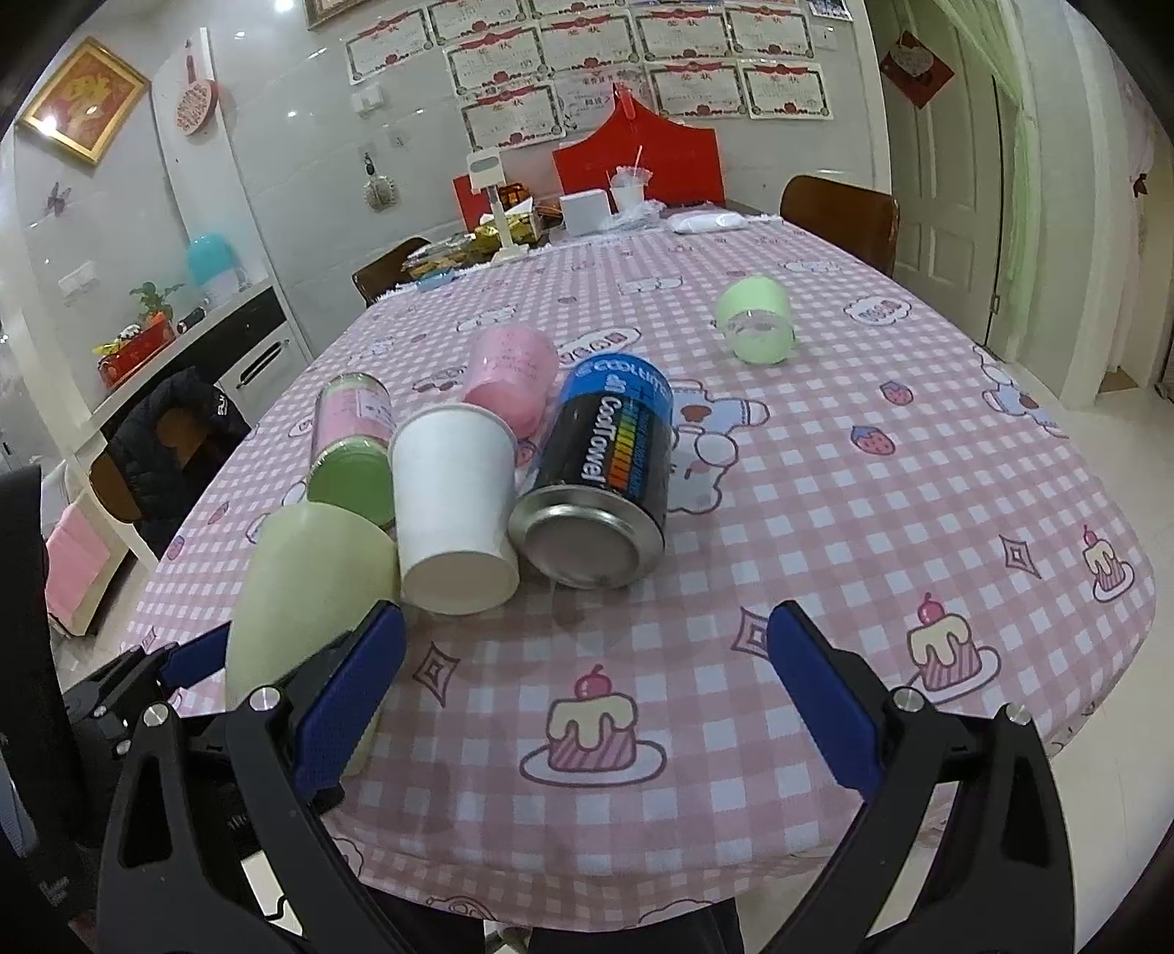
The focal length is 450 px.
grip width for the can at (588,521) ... 5.6 cm
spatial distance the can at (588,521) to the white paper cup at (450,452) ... 8.4 cm
